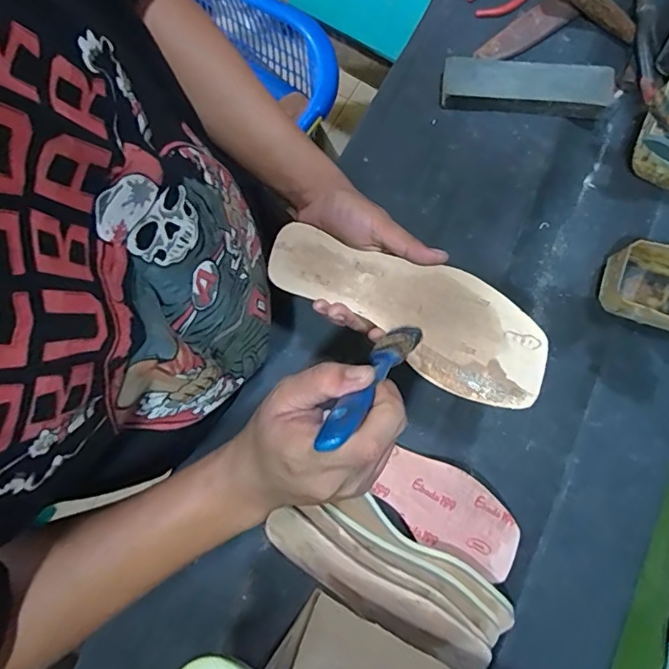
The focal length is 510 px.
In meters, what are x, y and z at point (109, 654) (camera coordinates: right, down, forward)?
(-0.204, 0.296, 0.575)

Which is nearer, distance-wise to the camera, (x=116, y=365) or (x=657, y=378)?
(x=116, y=365)

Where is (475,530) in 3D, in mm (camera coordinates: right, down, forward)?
(145, 193, 531)

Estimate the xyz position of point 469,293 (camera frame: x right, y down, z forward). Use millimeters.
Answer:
(108, -34, 395)

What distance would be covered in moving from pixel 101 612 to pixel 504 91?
0.58 meters

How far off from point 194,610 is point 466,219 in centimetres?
47.8

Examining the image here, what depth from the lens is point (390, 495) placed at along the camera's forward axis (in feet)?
1.76

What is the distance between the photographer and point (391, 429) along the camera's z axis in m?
0.29

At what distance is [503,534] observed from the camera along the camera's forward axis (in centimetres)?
53.0

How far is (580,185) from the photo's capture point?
57.8 centimetres

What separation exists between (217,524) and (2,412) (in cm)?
16.6

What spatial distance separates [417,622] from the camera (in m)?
0.50

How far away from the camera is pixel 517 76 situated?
0.53 meters

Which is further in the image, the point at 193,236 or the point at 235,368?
the point at 235,368

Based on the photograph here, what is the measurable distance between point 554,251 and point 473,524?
31.6 centimetres

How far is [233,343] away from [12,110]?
0.767 ft

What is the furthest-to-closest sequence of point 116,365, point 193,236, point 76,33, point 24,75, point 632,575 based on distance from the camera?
point 632,575 > point 193,236 > point 116,365 > point 76,33 > point 24,75

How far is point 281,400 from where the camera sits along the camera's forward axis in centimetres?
33.3

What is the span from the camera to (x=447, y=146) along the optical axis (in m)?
0.57

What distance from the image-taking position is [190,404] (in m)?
0.42

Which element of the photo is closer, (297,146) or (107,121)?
(107,121)

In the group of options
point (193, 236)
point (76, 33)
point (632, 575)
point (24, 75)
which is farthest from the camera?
point (632, 575)

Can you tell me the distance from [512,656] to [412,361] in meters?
0.32
